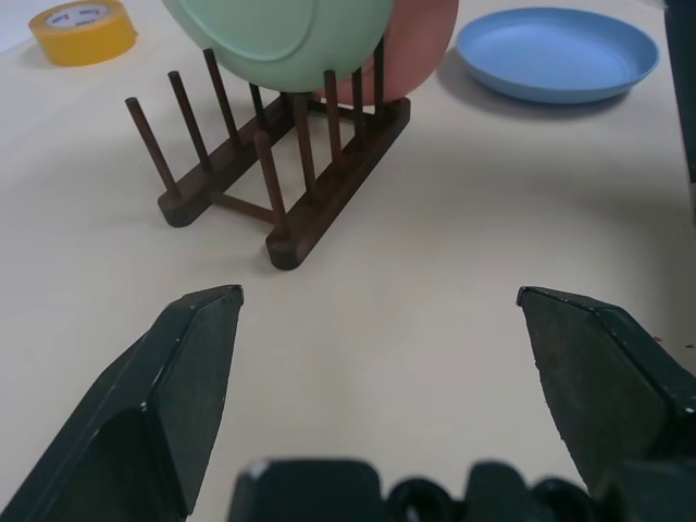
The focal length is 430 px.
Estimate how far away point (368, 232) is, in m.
0.29
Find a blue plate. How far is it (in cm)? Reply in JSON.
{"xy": [547, 54], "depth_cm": 43.3}
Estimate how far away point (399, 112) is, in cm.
35.5
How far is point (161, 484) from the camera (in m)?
0.07
